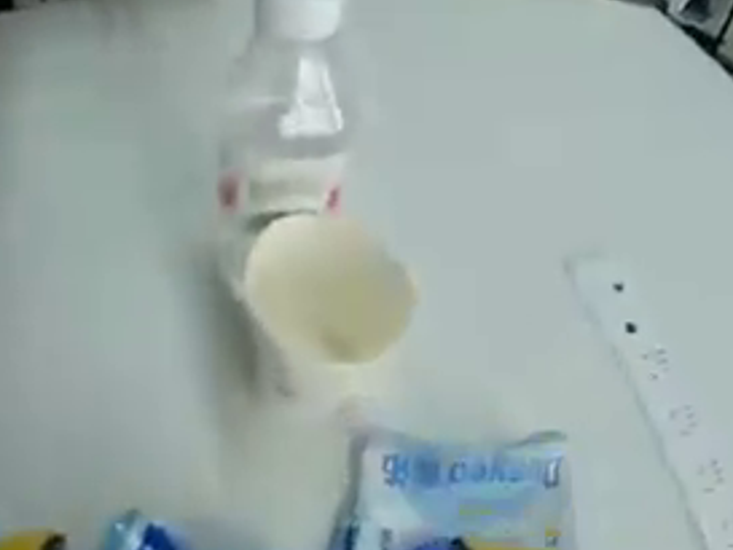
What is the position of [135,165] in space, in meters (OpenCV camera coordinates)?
(-0.152, -0.075, 0.349)

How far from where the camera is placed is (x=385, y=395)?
0.285m

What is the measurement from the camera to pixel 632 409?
31.3 centimetres

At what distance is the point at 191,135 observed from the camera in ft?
1.237

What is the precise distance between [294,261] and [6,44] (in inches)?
16.43

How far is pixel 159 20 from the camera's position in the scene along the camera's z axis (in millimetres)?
475

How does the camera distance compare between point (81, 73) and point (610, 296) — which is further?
point (81, 73)

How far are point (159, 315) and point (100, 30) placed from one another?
33.0 centimetres

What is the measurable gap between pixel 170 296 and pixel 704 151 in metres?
0.568

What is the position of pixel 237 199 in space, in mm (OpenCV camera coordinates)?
(-55, -33, 237)

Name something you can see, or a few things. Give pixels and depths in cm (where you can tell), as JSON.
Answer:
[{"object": "paper cup", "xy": [331, 296], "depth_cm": 22.7}, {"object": "water bottle", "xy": [291, 127]}, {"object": "white power strip", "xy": [675, 444], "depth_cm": 30.5}, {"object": "flat wet-wipe pouch", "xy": [457, 492], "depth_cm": 24.7}]

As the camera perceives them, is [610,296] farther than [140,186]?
Yes

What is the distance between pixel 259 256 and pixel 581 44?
0.576m

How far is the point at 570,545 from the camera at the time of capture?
0.773 feet

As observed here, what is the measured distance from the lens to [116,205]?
1.067ft

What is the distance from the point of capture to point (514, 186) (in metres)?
0.411

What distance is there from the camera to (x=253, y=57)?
0.677ft
